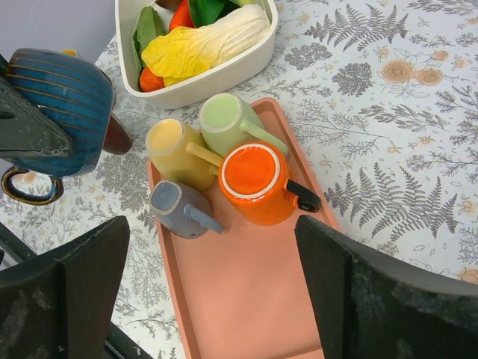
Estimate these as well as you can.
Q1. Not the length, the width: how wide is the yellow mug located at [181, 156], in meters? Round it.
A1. Roughly 0.07 meters.

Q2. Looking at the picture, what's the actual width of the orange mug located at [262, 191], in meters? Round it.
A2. About 0.08 meters.

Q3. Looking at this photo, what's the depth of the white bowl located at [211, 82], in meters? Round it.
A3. The camera is 0.52 meters from the white bowl located at [211, 82].

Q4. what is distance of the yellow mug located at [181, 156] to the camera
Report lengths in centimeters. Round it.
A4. Around 41 centimeters.

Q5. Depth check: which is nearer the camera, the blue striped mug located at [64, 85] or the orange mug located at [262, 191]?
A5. The blue striped mug is the nearer one.

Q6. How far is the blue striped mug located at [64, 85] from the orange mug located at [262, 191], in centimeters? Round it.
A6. I get 23 centimeters.

